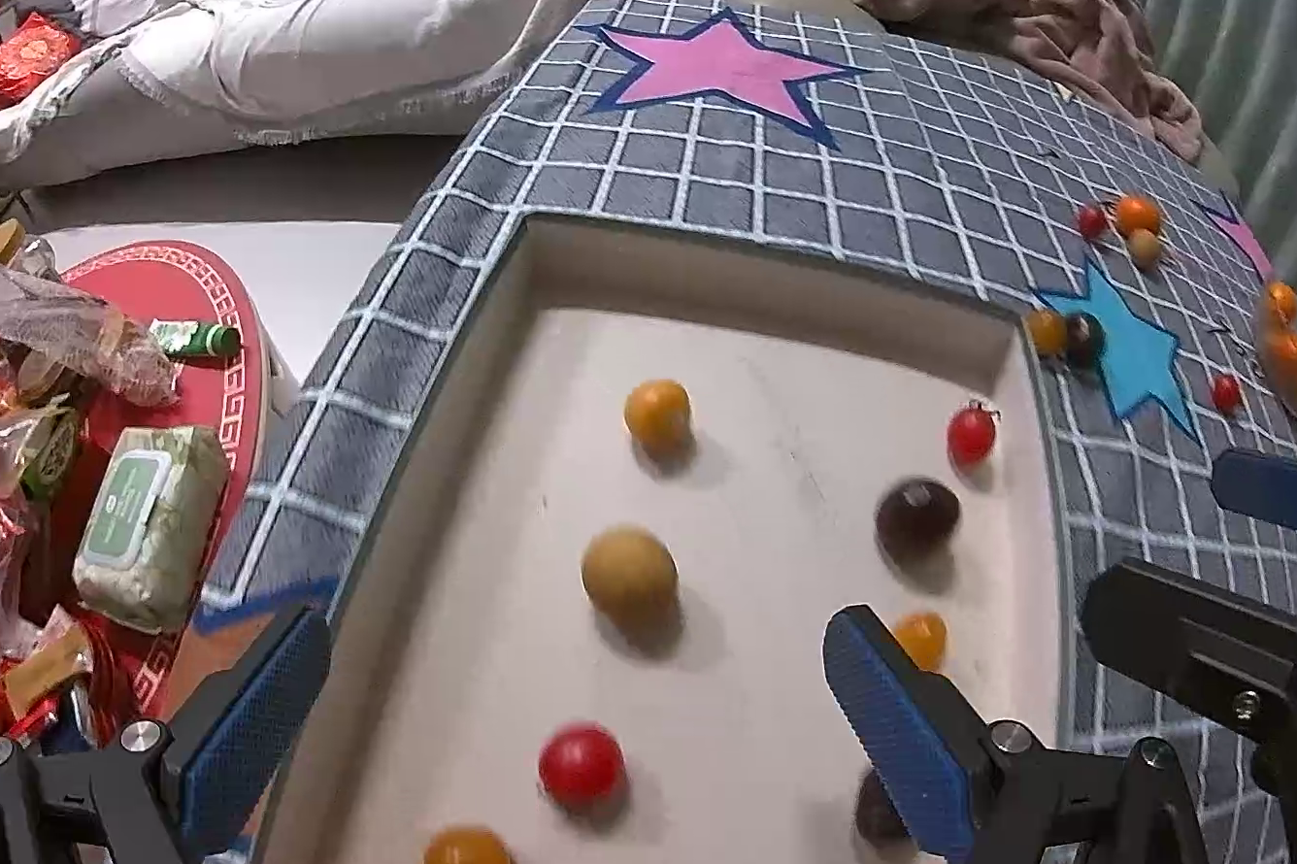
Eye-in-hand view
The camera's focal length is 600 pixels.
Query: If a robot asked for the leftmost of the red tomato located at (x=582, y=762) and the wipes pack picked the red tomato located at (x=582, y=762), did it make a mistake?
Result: Yes.
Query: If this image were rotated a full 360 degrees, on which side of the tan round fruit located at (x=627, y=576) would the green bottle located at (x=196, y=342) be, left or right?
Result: Left.
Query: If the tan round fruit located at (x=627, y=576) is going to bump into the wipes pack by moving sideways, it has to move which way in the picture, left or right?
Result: Left.
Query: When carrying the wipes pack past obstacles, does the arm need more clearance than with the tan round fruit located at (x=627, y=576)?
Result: Yes.
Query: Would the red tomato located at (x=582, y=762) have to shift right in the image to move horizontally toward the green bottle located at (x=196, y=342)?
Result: No.
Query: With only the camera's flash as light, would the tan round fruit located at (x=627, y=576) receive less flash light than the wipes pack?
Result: No.
